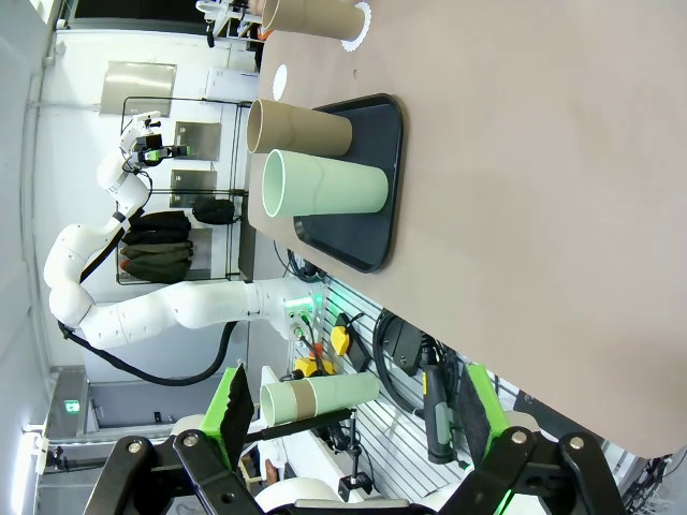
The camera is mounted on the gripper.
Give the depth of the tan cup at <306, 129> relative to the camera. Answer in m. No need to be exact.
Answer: 0.57 m
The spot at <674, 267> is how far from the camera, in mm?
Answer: 217 mm
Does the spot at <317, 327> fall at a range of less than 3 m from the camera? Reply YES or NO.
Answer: YES
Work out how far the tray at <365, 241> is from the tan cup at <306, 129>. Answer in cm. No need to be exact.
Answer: 20 cm
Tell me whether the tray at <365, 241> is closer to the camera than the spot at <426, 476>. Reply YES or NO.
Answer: YES
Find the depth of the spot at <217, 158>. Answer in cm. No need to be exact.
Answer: 414 cm
